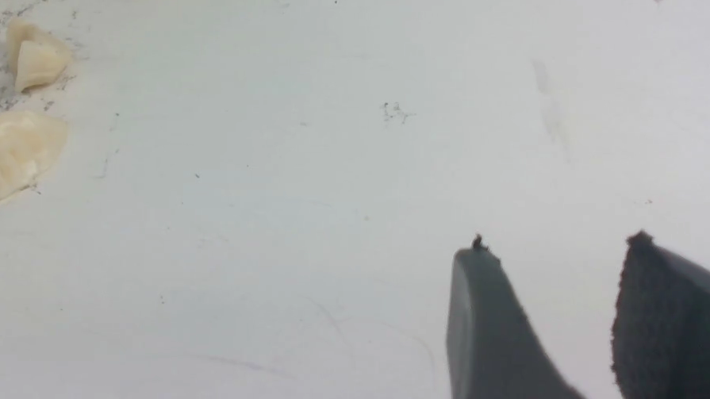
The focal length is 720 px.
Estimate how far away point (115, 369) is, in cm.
22.8
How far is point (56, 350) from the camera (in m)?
0.236
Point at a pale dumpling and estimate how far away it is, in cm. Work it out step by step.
Location: (39, 52)
Edges: (8, 57), (63, 42)
Size in the image = sqrt((63 - 8)**2 + (57 - 42)**2) = 57 px
Real size ~ 2.6 cm
Depth = focal length * real size / size in the image = 720 * 2.6 / 57 = 32.8 cm
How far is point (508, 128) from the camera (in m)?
0.271
